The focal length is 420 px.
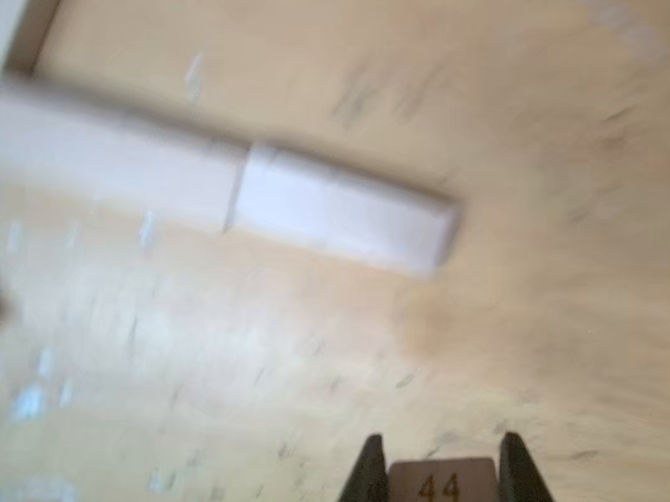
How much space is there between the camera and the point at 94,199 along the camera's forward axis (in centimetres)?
20.3

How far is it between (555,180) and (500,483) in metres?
0.149

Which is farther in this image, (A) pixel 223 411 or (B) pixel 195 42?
(A) pixel 223 411

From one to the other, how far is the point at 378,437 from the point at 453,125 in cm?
13.7

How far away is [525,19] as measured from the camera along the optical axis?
0.170 metres

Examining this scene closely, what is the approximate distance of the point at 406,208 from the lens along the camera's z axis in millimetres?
179

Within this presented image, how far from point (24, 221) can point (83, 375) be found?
0.214 ft

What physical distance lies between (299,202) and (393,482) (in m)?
0.121

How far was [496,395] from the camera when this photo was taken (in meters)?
0.203

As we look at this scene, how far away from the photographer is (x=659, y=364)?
193mm

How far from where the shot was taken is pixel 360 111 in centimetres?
18.5

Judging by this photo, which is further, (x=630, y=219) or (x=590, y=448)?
(x=590, y=448)

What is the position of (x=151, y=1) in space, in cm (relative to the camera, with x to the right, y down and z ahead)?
(-7.2, -9.5, 18.6)

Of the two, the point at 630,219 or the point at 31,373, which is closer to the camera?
the point at 630,219

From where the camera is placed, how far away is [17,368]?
0.220 metres

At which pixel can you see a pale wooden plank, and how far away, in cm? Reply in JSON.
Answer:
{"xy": [441, 487], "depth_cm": 7.7}

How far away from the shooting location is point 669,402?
196 millimetres

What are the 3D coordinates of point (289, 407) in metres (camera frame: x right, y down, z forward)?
(-0.018, 0.067, 0.213)
